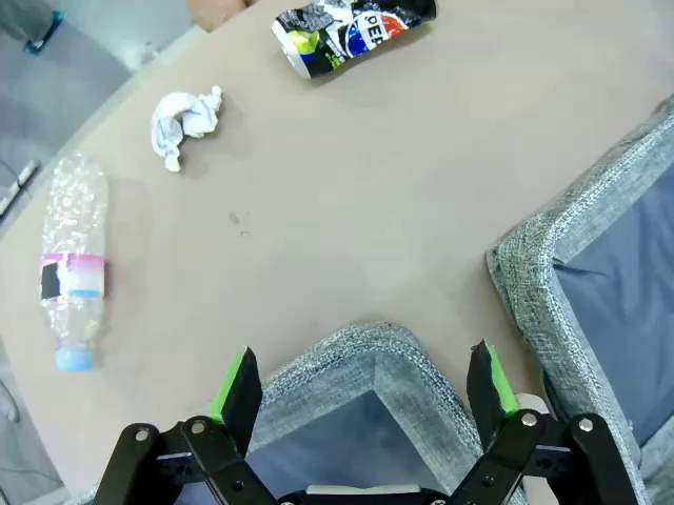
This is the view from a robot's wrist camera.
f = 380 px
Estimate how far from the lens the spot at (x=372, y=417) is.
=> 22.5 cm
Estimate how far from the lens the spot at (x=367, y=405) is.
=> 22.6 cm
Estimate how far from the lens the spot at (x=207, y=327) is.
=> 25.5 cm
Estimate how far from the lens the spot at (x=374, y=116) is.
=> 25.2 cm
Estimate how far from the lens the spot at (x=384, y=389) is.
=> 22.3 cm
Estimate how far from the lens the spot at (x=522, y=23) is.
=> 24.1 cm
